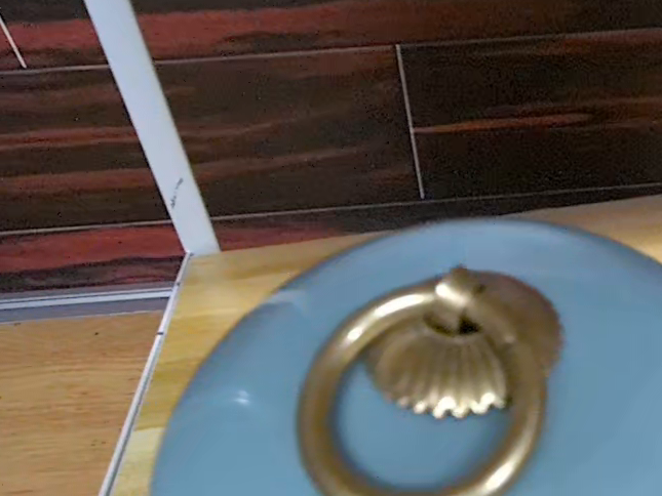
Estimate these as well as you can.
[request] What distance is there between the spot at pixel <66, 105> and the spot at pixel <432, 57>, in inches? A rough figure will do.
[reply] My estimate is 9 inches.
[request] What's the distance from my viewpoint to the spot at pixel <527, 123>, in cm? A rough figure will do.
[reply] Close to 43 centimeters.
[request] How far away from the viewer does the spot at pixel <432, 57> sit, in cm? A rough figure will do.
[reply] About 42 centimeters from the camera.
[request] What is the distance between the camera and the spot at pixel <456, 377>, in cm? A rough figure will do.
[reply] Looks like 7 centimeters.
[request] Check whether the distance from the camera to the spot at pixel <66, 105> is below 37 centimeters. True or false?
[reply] false
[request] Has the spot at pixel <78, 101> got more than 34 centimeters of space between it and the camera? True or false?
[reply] true
